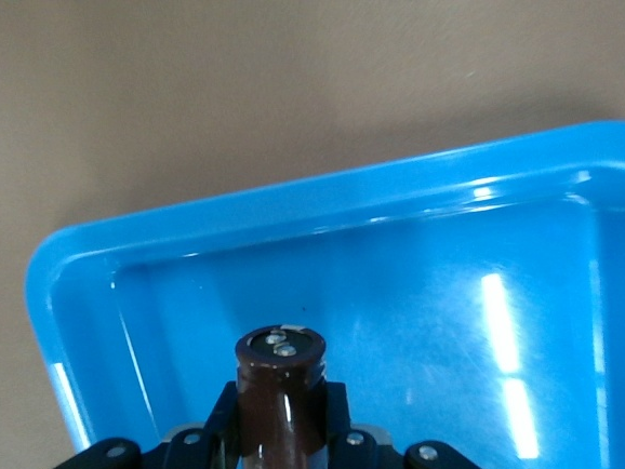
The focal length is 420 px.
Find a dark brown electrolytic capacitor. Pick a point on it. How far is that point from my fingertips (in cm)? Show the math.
Where the fingertips would meet: at (284, 422), depth ~ 16.4 cm
Dark brown electrolytic capacitor: at (277, 415), depth ~ 12.7 cm
Forward = object depth - fingertip depth = 12.7 - 16.4 = -3.7 cm
Right of the fingertips ~ 0.0 cm
Down from the fingertips ~ -1.6 cm
Distance = sqrt(forward**2 + right**2 + down**2) = sqrt((-3.7)**2 + 0.0**2 + (-1.6)**2) = 4.0 cm
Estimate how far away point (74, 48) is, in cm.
18.5
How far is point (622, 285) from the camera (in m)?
0.156
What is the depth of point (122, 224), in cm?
16.5
